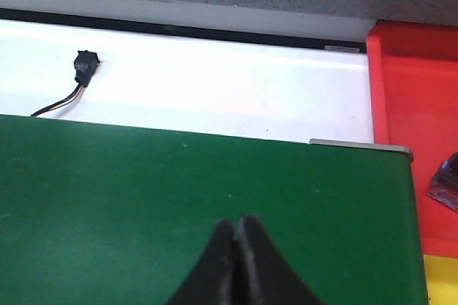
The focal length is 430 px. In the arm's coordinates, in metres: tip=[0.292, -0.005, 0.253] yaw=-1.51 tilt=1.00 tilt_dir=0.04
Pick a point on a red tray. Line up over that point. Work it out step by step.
Red tray: at (443, 82)
Spot straight below the gripper: below the picture
Error right in the picture ≈ 0.222 m
Error up in the picture ≈ 0.275 m
Picture right, in the arm's axes = (cos(yaw), sin(yaw)) = (cos(-1.51), sin(-1.51)) = (0.061, -0.998)
Picture up, in the arm's axes = (-sin(yaw), cos(yaw)) = (0.998, 0.061)
Move = error right × picture right + error up × picture up = 0.222 × (0.061, -0.998) + 0.275 × (0.998, 0.061) = (0.288, -0.205) m
New position = tip + move = (0.292, -0.005) + (0.288, -0.205) = (0.580, -0.210) m
Distance to move = √(0.288² + (-0.205)²) = 0.354 m
Already lined up (within 0.02 m)? 0.354 ≥ 0.02, so no
